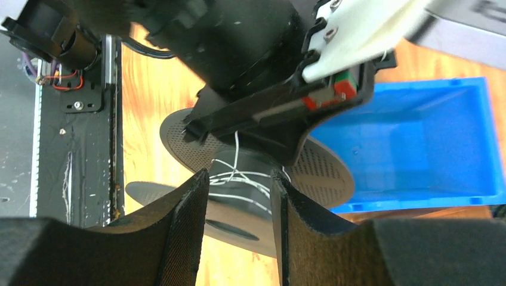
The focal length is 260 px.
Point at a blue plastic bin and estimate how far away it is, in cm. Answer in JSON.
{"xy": [413, 141], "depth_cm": 41.1}
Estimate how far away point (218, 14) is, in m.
0.10
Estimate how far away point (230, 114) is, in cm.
12.3
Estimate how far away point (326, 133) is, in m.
0.42
